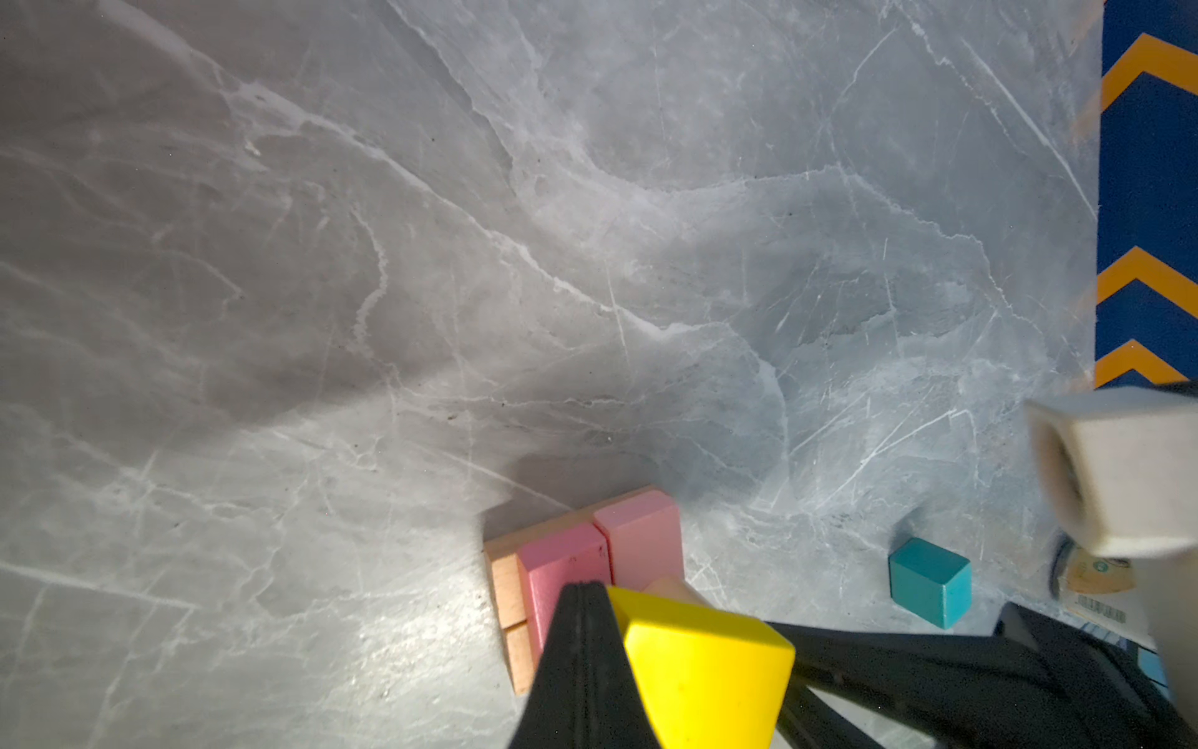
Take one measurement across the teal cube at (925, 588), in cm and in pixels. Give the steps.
Real size ≈ 4.2 cm
Edge pixels: (912, 613), (946, 549)
Size in pixels = √((946 − 912)² + (613 − 549)²) = 72 px
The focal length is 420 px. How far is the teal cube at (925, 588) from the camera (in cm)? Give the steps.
Depth = focal length × real size ÷ size in pixels = 420 × 4.2 ÷ 72 = 24.5 cm
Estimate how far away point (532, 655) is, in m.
0.15
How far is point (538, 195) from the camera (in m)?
0.15
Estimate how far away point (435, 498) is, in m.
0.15
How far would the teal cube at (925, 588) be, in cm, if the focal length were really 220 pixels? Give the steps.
Depth = focal length × real size ÷ size in pixels = 220 × 4.2 ÷ 72 = 12.8 cm
